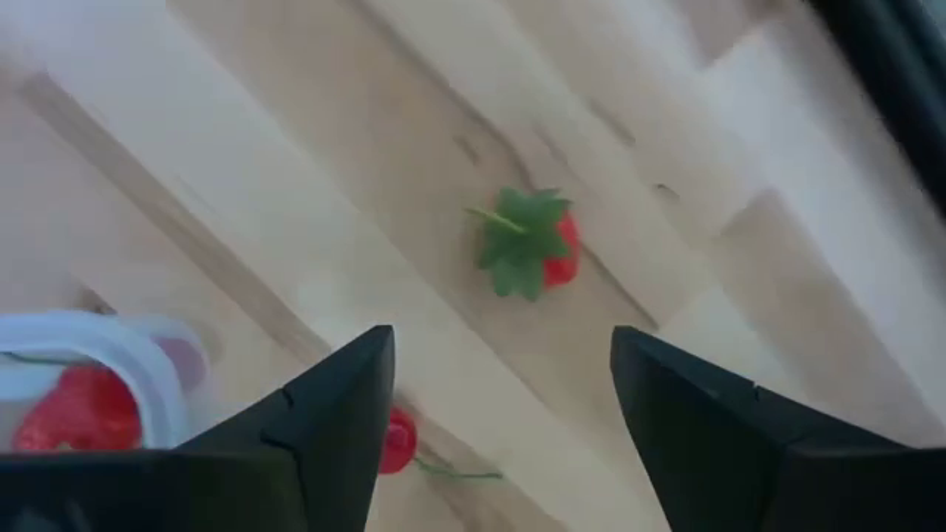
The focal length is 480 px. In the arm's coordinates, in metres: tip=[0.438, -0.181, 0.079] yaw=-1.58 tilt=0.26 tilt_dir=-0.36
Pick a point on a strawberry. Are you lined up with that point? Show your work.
Strawberry: pixel (529, 253)
Spot straight below the gripper: (481, 291)
Offset right in the picture ≈ 0.019 m
Offset up in the picture ≈ 0.014 m
Picture right, in the arm's axes = (cos(yaw), sin(yaw)) = (cos(-1.58), sin(-1.58)) = (-0.009, -1.000)
Picture up, in the arm's axes = (-sin(yaw), cos(yaw)) = (1.000, -0.009)
Move = offset right * picture right + offset up * picture up = 0.019 * (-0.009, -1.000) + 0.014 * (1.000, -0.009) = (0.014, -0.019) m
Target = tip + move = (0.438, -0.181) + (0.014, -0.019) = (0.452, -0.200) m
Distance to move = sqrt(0.014^2 + (-0.019)^2) = 0.024 m
Lined up (within 0.02 m)? 0.024 >= 0.02, so no
